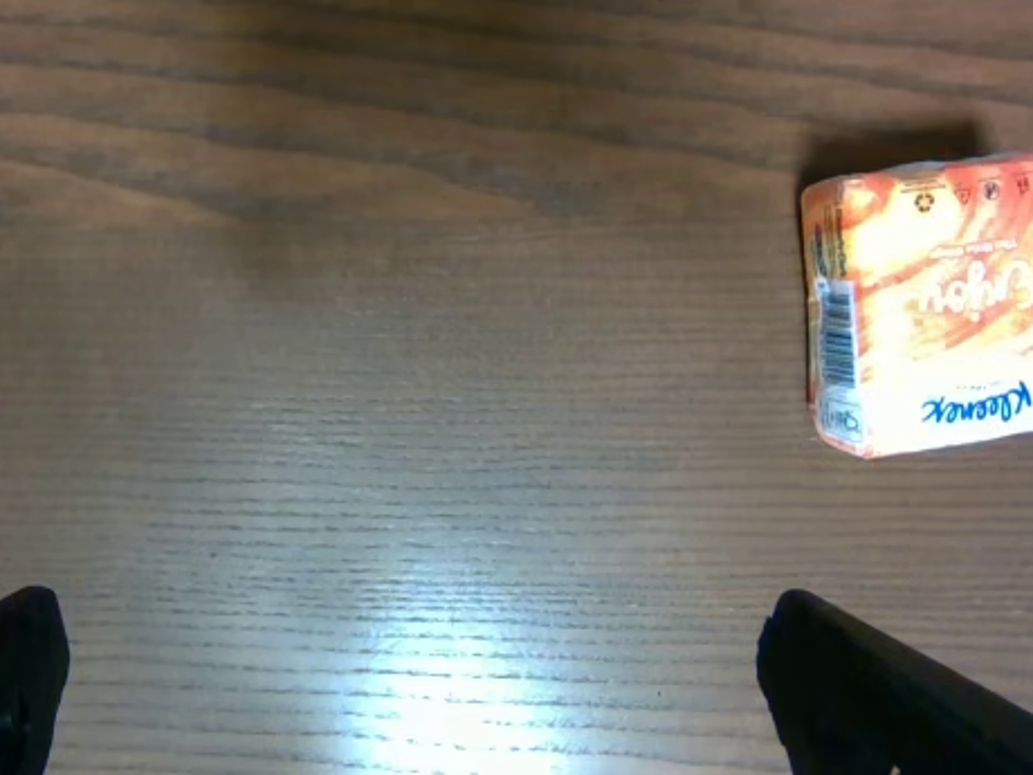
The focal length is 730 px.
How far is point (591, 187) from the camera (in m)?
0.207
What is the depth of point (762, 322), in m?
0.213
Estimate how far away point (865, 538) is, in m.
0.223
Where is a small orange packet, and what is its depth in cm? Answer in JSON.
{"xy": [928, 232], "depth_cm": 18.3}
